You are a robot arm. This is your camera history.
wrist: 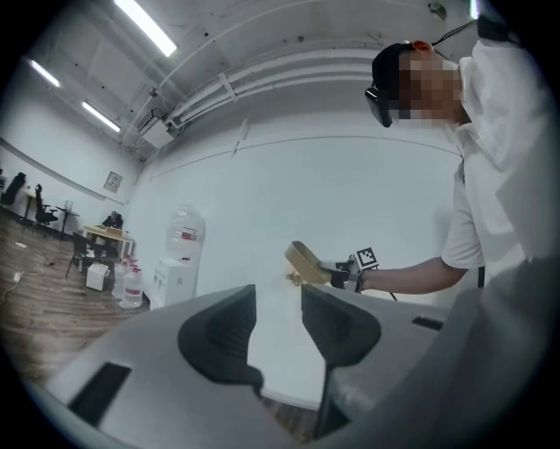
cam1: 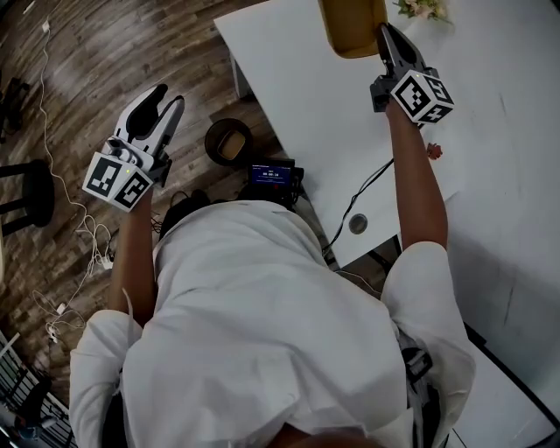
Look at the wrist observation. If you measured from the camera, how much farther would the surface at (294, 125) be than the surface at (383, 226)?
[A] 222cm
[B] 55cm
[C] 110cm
B
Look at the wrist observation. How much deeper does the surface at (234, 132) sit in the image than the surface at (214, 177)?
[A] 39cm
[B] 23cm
B
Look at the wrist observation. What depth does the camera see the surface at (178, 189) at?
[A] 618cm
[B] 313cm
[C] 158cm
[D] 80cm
C
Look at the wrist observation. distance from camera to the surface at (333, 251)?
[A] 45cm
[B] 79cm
B
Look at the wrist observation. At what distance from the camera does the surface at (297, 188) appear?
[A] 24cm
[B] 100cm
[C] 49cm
B
